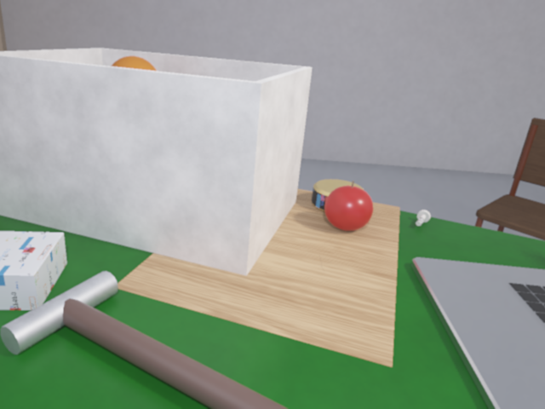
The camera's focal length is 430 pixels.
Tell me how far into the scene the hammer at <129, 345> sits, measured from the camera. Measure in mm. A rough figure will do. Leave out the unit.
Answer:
345
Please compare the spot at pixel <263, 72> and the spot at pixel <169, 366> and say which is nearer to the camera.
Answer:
spot at pixel <169, 366>
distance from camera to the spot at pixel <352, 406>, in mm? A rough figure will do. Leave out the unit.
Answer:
342
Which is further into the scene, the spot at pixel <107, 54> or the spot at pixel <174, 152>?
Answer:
spot at pixel <107, 54>
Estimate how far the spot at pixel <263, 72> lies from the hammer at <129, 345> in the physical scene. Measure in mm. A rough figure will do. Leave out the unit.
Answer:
466
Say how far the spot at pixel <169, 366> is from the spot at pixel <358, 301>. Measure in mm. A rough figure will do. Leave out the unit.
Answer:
232
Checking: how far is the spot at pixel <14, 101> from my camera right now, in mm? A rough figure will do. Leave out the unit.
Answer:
510
